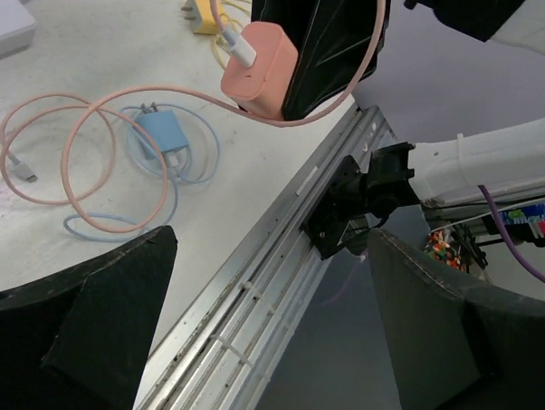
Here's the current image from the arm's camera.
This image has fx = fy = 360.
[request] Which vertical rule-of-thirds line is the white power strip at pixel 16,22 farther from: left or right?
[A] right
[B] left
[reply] [A]
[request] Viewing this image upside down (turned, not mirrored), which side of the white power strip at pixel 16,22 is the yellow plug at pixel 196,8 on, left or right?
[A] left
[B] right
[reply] [A]
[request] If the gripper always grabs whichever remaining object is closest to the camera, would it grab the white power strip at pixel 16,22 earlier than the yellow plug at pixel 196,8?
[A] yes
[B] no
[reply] [A]
